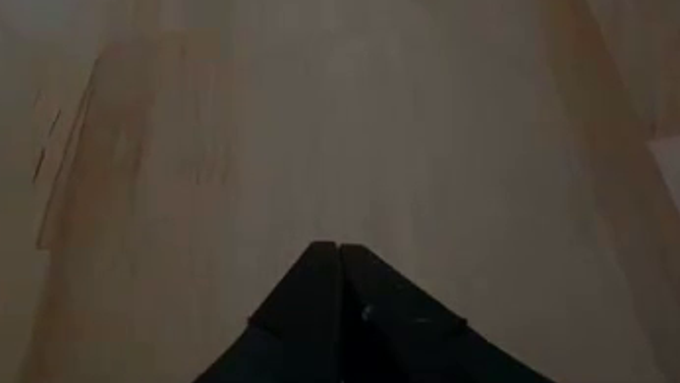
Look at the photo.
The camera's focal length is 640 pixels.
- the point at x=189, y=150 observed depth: 6.4 inches
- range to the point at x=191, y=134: 6.5 inches
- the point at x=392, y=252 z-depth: 5.5 inches
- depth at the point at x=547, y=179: 5.7 inches
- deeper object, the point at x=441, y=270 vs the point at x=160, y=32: The point at x=160, y=32
